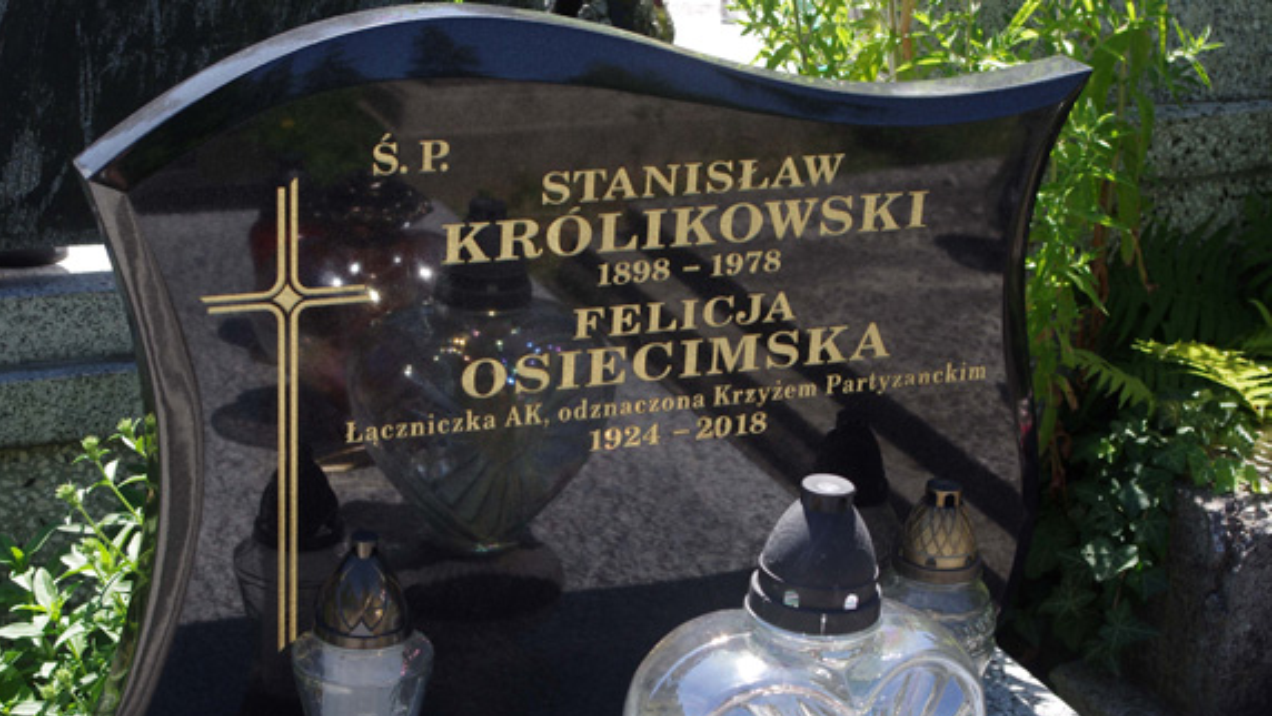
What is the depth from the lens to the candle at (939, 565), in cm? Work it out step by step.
Opposite edges: (927, 484), (982, 675)
Real size across the view ~ 15.4 cm
Size in pixels = sqrt((982 - 927)**2 + (675 - 484)**2) = 199 px
Focal length ~ 2370 px
Distance = focal length * real size / size in pixels = 2370 * 15.4 / 199 = 183.4 cm
